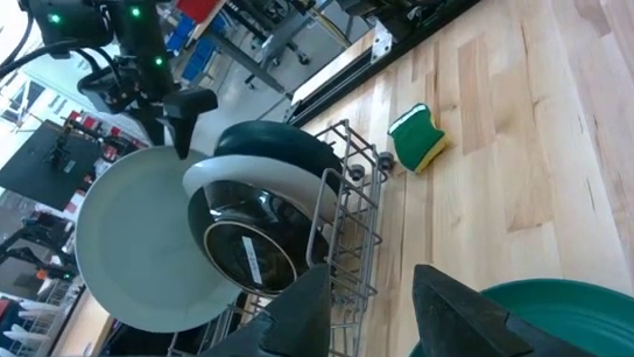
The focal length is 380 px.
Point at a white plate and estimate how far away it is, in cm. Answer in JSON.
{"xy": [155, 284], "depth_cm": 54.8}
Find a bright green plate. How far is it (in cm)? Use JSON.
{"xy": [583, 313], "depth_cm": 28.6}
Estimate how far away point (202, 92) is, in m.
0.49
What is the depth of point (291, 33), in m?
3.25
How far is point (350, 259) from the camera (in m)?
0.52
